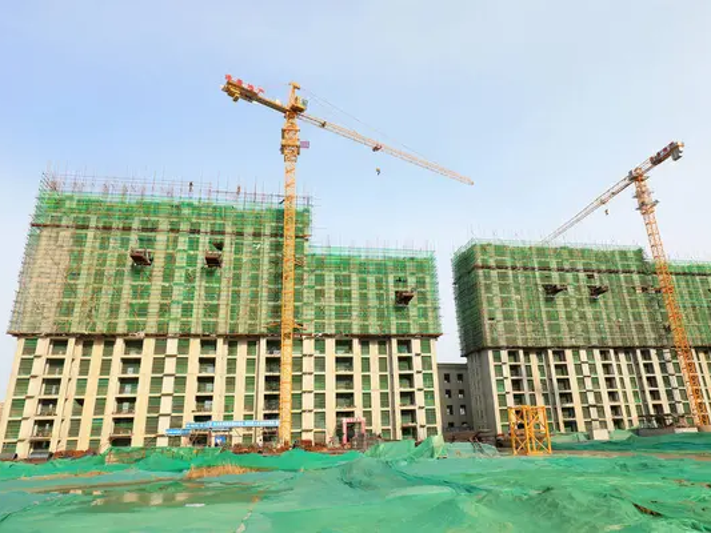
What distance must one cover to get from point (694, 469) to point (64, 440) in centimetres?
7395

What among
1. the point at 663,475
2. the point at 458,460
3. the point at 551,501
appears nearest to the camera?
the point at 551,501

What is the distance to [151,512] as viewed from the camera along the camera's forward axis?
51.6ft

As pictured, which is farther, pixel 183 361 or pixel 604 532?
pixel 183 361

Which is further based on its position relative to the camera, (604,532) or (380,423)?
(380,423)

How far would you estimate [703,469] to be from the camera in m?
22.6

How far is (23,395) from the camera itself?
222 ft

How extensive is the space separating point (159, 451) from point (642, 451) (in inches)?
1986

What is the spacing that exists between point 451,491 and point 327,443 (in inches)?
2300

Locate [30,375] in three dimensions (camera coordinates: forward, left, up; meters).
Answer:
(68.52, 46.77, -15.68)

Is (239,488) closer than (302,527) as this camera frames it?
No

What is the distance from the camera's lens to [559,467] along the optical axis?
26490mm

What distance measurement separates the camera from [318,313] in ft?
259

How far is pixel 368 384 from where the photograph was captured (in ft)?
253

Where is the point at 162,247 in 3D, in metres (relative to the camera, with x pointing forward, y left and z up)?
(77.89, 31.84, 3.15)

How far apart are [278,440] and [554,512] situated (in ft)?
205

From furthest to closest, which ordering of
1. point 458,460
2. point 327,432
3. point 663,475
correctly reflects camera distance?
1. point 327,432
2. point 458,460
3. point 663,475

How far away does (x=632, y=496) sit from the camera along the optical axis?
13.9 meters

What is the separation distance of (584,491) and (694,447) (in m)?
45.3

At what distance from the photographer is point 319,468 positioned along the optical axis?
34.1m

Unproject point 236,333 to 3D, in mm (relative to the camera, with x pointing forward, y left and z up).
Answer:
(74605, 18796, -10733)

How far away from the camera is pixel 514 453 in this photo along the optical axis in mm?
47511

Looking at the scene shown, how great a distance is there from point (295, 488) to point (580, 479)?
11949 mm
